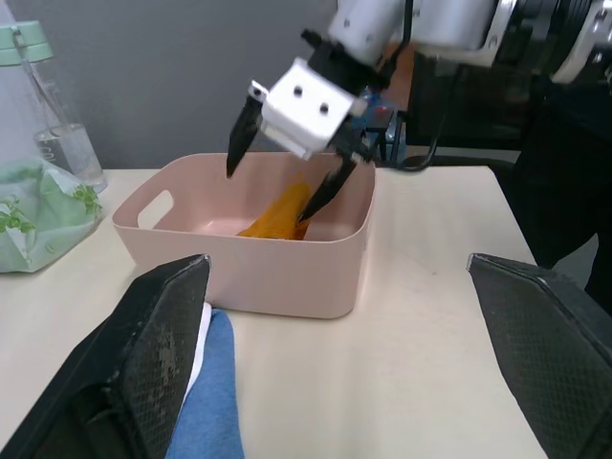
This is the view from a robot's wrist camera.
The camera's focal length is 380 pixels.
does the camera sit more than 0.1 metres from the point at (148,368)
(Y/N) N
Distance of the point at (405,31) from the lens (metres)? approx. 0.263 metres
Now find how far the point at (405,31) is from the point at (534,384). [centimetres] approx. 25.4 centimetres
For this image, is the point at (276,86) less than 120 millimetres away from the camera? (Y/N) N
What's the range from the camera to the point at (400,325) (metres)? approx. 0.324 metres
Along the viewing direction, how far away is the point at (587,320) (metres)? approx. 0.062 metres
